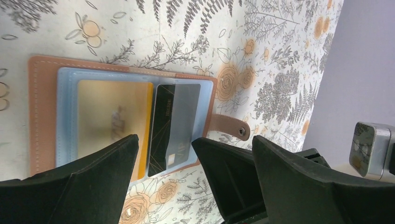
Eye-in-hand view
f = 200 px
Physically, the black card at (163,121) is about 82 millimeters in length.
